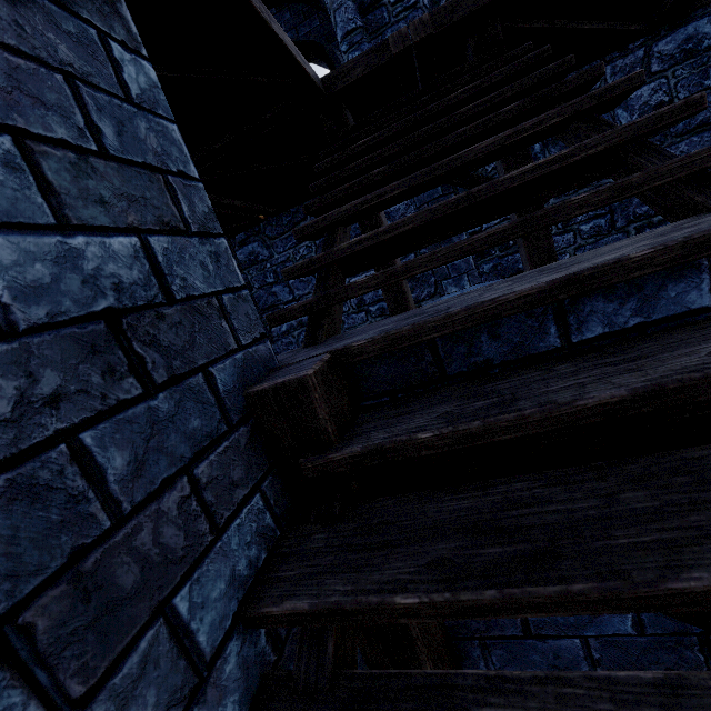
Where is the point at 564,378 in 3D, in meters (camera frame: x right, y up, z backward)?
(0.55, -0.06, -0.93)

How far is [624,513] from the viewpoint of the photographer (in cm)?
71

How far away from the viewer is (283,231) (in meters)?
6.62

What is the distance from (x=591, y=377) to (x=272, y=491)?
937 mm

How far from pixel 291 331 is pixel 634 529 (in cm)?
680

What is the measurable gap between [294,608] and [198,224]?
109cm

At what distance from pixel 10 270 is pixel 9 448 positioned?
30cm

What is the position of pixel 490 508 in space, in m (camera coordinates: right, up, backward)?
(0.32, -0.37, -0.85)

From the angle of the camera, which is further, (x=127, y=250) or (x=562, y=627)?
(x=562, y=627)

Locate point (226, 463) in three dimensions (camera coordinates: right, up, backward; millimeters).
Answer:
(-344, -288, -944)

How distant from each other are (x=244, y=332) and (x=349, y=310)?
562cm

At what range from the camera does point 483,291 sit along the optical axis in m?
1.19

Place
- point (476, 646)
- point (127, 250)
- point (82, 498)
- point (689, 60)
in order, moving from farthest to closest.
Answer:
point (689, 60)
point (476, 646)
point (127, 250)
point (82, 498)

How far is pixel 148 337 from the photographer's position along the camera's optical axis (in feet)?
2.73

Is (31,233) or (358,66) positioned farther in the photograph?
(358,66)

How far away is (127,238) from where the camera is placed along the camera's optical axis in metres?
0.86

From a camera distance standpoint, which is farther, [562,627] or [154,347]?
[562,627]

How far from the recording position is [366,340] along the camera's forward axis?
114 centimetres

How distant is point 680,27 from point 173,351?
7268 mm

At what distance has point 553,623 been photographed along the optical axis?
1355 mm

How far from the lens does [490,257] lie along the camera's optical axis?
589 cm

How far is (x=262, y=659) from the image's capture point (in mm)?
873

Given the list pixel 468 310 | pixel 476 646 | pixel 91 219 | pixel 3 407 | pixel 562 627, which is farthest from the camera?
pixel 476 646
